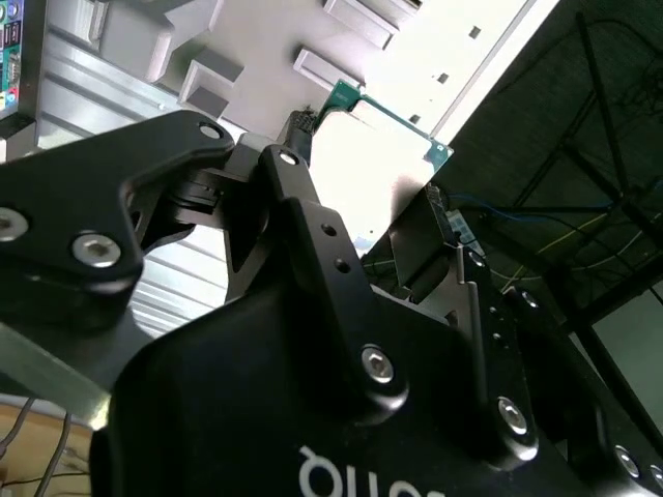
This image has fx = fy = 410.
From where the picture was taken, the surface at (x=316, y=226) is about 8.9 centimetres away.
From where the picture was taken, the surface at (x=483, y=334) is about 9.1 centimetres away.
From where the picture was taken, the surface at (x=221, y=95) is about 34.6 centimetres away.
